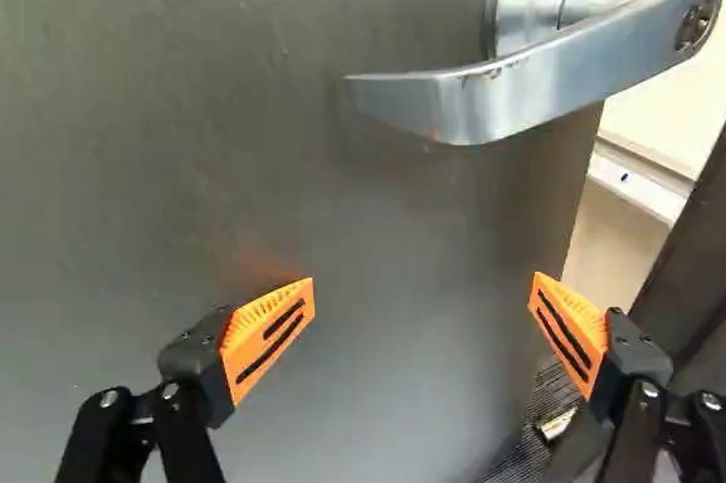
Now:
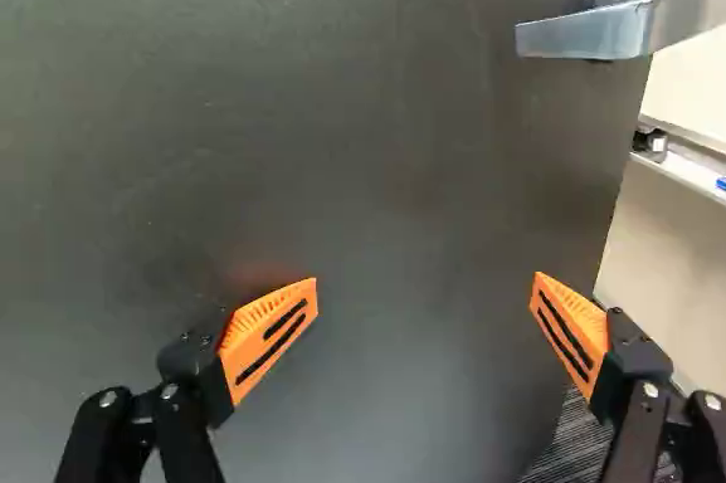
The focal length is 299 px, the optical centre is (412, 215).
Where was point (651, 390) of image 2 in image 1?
on the gripper
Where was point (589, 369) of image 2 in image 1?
on the gripper
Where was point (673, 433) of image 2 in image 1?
on the gripper
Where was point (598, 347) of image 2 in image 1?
on the gripper
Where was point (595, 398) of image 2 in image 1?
on the gripper
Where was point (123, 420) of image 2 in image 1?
on the gripper
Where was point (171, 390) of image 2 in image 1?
on the gripper
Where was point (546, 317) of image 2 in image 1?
on the gripper
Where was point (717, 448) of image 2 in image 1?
on the gripper
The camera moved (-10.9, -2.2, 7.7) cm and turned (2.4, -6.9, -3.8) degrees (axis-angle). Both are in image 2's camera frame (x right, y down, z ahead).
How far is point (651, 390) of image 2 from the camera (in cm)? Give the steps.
Match in image 1: it moves with the camera, so can't triangulate
Depth ≈ 10.5 cm
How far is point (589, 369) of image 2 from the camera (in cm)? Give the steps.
Match in image 1: it moves with the camera, so can't triangulate
Depth ≈ 12.2 cm
